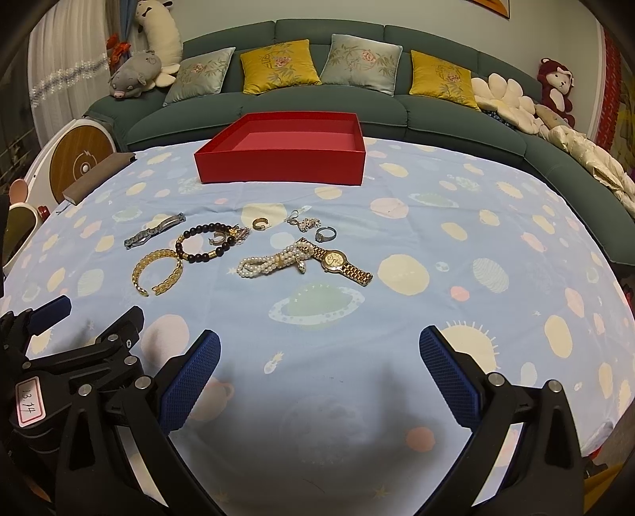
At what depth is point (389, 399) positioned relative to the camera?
13.5cm

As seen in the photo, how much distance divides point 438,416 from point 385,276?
12.5 cm

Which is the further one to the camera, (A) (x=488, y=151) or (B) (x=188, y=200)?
(A) (x=488, y=151)

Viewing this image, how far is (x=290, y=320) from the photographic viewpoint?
178 millimetres

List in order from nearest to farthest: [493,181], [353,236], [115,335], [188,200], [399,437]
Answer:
1. [115,335]
2. [399,437]
3. [353,236]
4. [188,200]
5. [493,181]

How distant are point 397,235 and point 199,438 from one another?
9.85 inches

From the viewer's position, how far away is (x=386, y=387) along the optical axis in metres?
0.140

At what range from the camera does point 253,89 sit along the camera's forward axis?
103.1cm

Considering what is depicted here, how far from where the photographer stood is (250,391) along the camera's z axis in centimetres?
13.8

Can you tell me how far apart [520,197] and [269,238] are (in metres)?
0.453

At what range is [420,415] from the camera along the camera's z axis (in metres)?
0.124

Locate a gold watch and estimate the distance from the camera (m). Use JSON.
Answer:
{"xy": [342, 263], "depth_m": 0.215}

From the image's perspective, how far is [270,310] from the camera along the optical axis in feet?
0.604

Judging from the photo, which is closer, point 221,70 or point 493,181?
point 493,181

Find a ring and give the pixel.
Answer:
(326, 234)

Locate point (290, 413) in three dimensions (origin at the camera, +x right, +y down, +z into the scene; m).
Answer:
(-0.017, 0.097, 0.129)

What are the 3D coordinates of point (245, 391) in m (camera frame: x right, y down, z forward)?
(-0.047, 0.088, 0.138)

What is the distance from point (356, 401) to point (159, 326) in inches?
6.41

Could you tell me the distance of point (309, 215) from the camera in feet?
0.878
